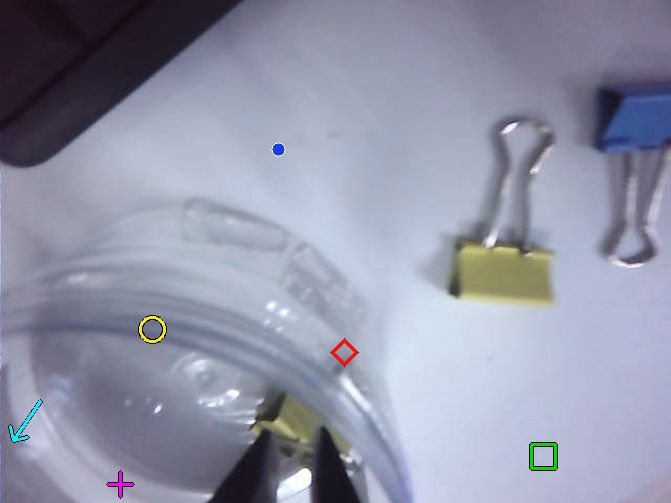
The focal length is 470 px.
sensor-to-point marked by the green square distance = 15.4 cm.
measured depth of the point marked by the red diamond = 13.7 cm.
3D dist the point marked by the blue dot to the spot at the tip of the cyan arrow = 11.0 cm.
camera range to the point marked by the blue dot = 12.2 cm.
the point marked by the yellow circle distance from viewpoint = 13.0 cm.
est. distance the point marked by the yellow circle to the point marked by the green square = 12.7 cm.
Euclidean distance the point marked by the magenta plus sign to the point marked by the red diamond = 7.8 cm.
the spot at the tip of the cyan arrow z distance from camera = 13.3 cm.
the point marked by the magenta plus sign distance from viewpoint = 14.2 cm.
